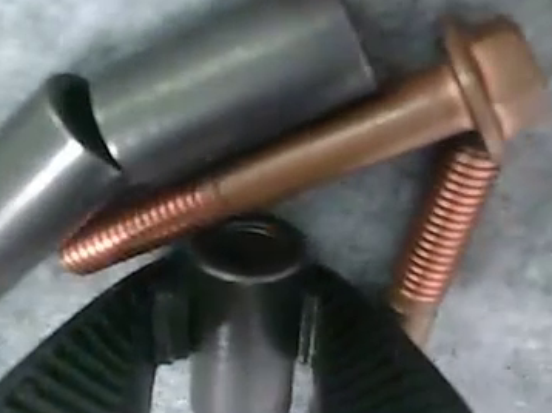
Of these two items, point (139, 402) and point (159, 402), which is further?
point (159, 402)

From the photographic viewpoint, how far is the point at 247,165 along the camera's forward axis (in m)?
0.094

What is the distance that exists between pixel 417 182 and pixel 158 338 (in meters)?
0.045

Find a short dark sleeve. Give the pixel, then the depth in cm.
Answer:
(242,327), 10.2 cm

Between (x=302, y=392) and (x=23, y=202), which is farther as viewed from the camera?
(x=302, y=392)

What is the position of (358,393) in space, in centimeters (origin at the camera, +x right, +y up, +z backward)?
(1.1, -2.5, -9.4)

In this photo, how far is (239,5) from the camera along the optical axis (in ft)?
0.272

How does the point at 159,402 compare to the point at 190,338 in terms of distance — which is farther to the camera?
the point at 159,402

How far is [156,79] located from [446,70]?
0.118 feet

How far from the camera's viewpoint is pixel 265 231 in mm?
104

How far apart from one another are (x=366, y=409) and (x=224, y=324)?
24mm

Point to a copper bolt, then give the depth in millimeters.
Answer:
[338,150], 91 millimeters

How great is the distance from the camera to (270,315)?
10.2 cm

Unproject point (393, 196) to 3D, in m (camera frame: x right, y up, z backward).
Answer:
(0.018, 0.002, -0.105)

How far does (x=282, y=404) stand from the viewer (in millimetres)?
117

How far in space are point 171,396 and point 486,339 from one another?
0.187 feet

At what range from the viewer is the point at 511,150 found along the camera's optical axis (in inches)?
3.94

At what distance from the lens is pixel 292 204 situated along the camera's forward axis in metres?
0.105

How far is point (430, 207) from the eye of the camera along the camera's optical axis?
10.3cm
